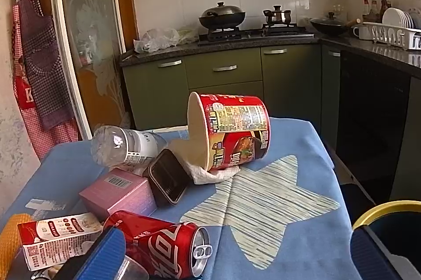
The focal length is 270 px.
A grasp on the plastic bottle at <127, 144> requires a jaw opening of about 2.2 inches.
The z-distance from the camera to the plastic bottle at <127, 144> is 14.0 inches.
The camera is separated from the dark phone-like slab at <169, 177> by 15.5 inches.
